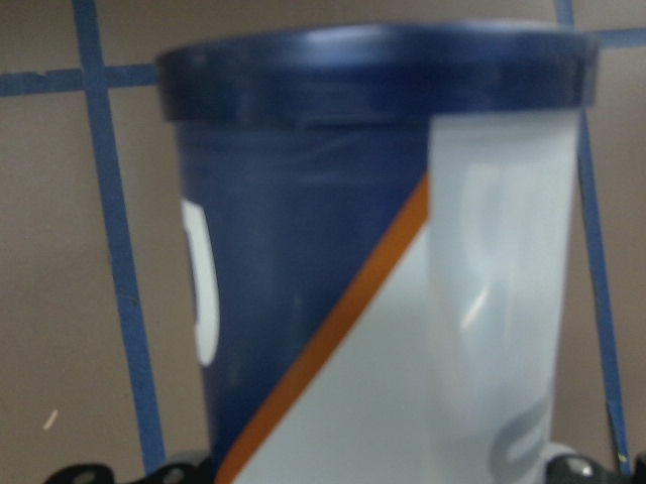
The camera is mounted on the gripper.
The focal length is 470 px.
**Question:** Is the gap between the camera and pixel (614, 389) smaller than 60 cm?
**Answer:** Yep

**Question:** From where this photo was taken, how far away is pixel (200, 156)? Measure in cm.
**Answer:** About 14.4 cm

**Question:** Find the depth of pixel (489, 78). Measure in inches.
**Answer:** About 4.3 in

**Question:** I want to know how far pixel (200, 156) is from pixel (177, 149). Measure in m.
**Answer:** About 0.066 m

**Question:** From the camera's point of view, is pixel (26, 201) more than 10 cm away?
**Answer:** Yep

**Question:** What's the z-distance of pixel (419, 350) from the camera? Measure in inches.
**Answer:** About 4.5 in

